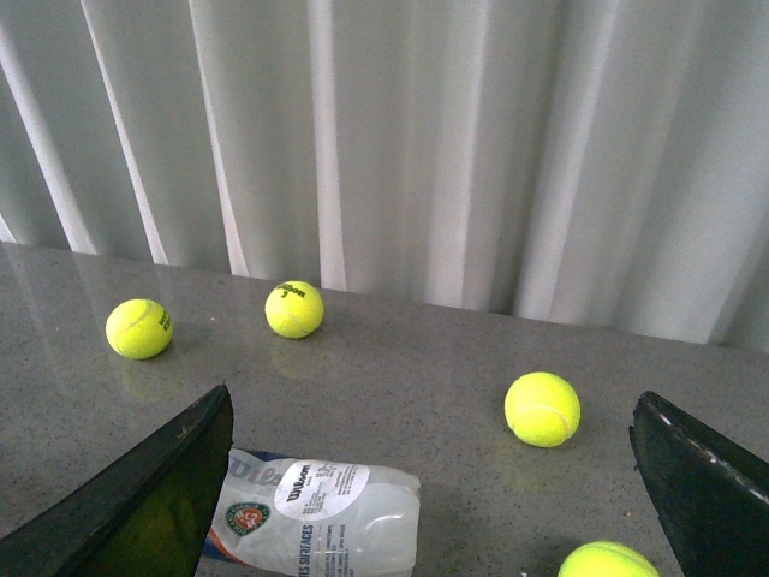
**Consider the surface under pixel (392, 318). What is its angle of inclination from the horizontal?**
~0 deg

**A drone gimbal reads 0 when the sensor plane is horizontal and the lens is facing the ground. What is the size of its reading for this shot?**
~60 deg

